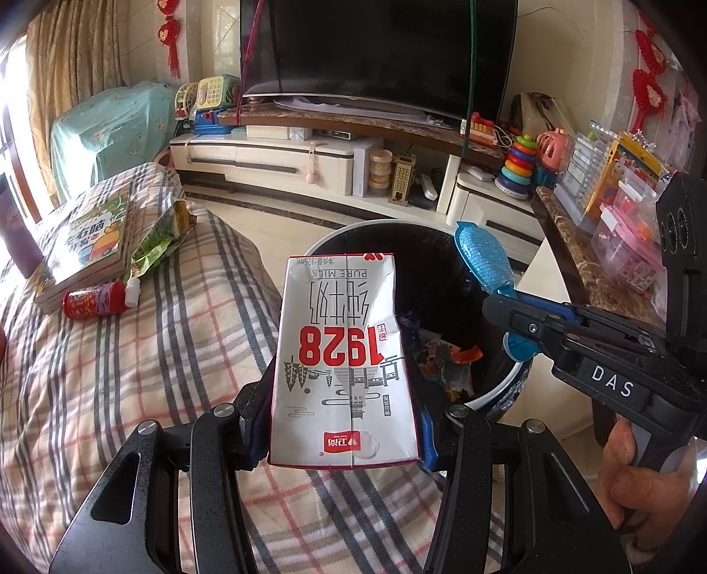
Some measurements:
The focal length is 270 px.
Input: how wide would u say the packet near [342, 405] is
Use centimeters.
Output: Looks like 4 cm.
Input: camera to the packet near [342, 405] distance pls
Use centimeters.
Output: It's about 8 cm away.
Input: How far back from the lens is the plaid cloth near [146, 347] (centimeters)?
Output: 18 cm or so.
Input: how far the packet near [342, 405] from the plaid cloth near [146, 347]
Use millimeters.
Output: The distance is about 195 mm.
